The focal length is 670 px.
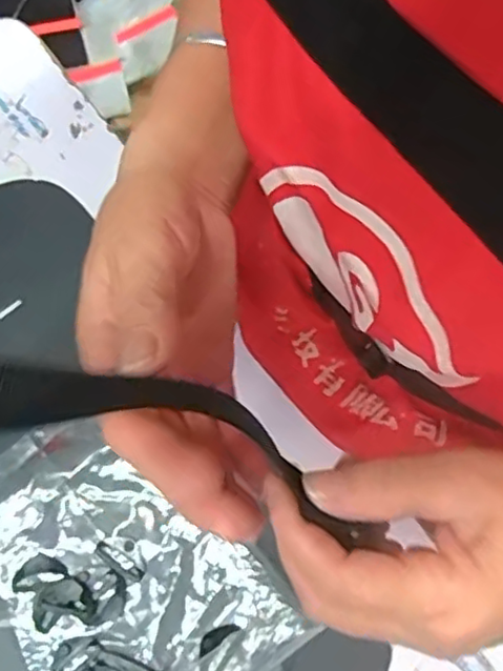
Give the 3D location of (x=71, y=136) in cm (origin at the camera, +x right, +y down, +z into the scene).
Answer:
(-12.3, -13.7, 44.9)

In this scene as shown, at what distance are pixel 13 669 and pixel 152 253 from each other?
0.265 meters

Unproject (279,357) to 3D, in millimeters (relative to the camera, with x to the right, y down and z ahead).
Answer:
(15, 11, 365)

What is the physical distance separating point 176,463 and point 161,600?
183 millimetres

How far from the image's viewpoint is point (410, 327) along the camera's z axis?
24.4 centimetres

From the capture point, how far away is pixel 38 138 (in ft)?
1.464

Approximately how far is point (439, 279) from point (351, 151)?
2.10 inches

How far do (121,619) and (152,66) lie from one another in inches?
30.42

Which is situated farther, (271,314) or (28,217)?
(28,217)

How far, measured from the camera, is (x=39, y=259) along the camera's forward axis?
42.8 cm

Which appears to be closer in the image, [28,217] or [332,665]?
[332,665]

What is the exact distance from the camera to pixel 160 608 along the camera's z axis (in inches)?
14.72

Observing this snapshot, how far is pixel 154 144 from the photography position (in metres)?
0.282

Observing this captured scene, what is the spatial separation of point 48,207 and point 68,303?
0.226 feet

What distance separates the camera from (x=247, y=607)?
37.2 cm

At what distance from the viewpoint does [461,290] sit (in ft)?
0.708

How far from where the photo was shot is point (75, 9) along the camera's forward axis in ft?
2.923

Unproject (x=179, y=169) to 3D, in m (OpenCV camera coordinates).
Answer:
(-0.031, -0.070, 0.275)

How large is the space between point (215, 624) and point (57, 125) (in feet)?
1.079

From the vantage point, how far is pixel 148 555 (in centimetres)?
38.1
